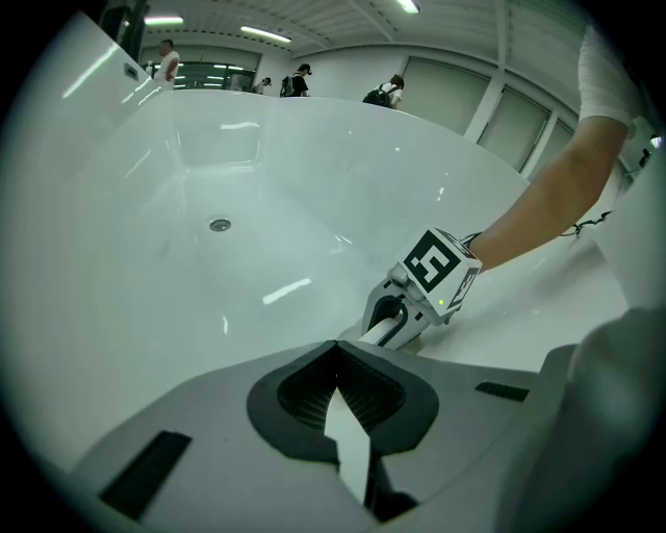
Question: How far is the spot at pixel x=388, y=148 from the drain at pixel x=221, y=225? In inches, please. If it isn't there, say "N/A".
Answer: Close to 22.6 inches.

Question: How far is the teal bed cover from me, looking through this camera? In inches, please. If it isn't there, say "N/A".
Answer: N/A

